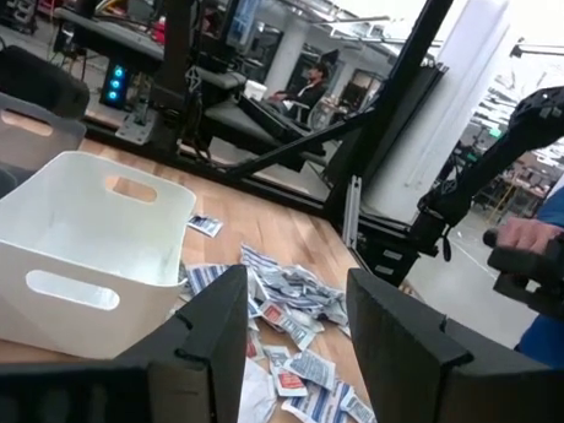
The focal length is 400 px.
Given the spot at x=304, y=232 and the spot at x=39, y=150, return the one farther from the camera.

The spot at x=304, y=232

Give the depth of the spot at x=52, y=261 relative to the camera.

24.2 cm

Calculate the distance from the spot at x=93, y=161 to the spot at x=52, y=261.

19.5 cm

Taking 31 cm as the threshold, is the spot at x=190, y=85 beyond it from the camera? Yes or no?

Yes

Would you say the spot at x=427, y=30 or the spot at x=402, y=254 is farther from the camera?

The spot at x=402, y=254

